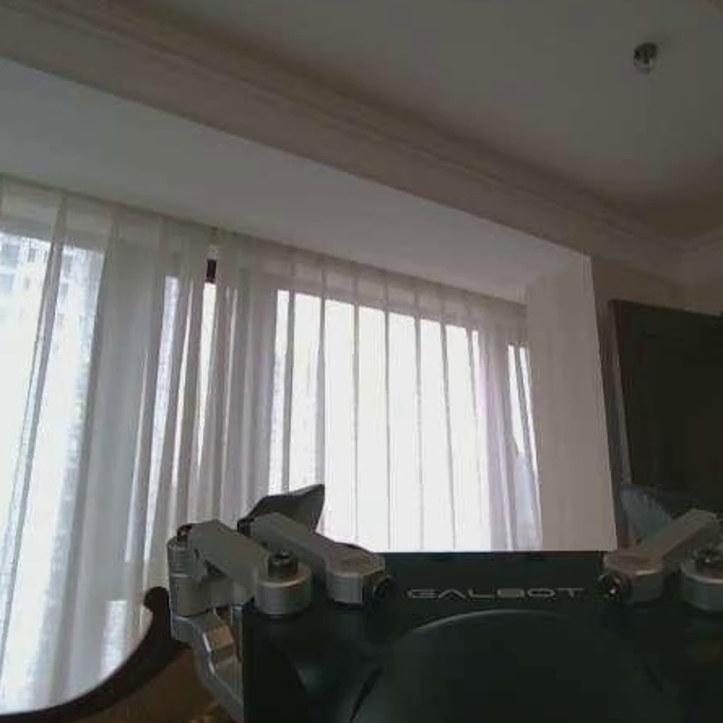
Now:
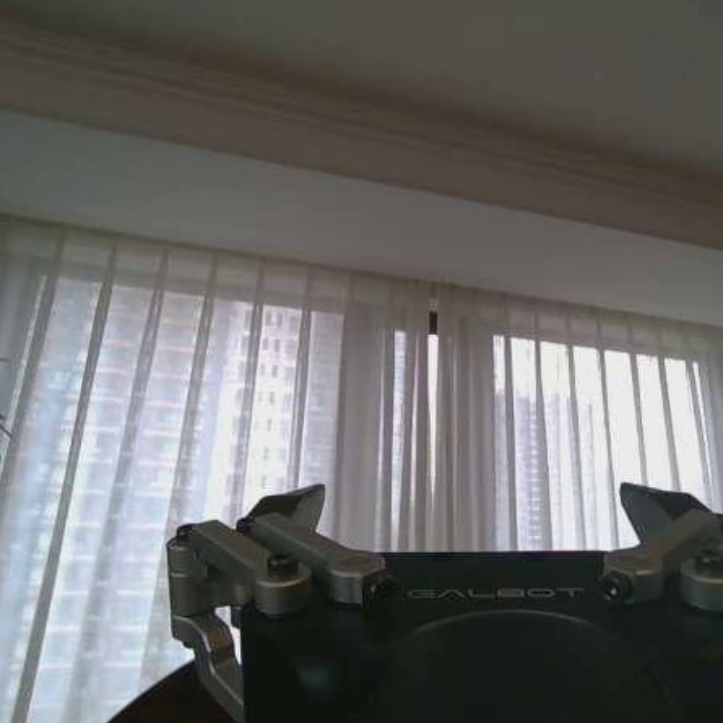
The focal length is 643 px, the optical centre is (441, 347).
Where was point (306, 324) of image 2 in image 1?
[55, 259]
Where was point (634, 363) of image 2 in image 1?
[418, 328]
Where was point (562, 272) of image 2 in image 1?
[351, 230]
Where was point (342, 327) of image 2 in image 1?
[101, 267]
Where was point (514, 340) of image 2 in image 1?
[298, 296]
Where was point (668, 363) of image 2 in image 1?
[450, 330]
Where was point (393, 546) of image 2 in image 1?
[150, 509]
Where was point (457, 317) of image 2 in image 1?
[238, 268]
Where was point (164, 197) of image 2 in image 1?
out of view
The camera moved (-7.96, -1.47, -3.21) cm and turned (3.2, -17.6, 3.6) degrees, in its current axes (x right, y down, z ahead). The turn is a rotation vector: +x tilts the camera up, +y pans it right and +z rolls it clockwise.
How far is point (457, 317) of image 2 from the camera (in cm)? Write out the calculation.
In image 1: (238, 268)
Lens distortion: small
Corrected for the turn = (238, 268) rotated by (-3.2, 17.6, -3.6) degrees = (439, 314)
Parallax in x = 439 - 457 = -18 px
Pixels from centre = 439 - 441 = -2 px
Depth = (focal length * move right - pixels from centre * move ahead) / parallax = (643 * (-7.96) - (-2) * (-3.21)) / (-18) = (-5118.28 - 6.42) / (-18) = -5124.7 / (-18) = 284.7 cm
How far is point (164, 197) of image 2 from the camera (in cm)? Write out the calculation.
In image 1: out of view, so can't triangulate
Depth: about 207.3 cm
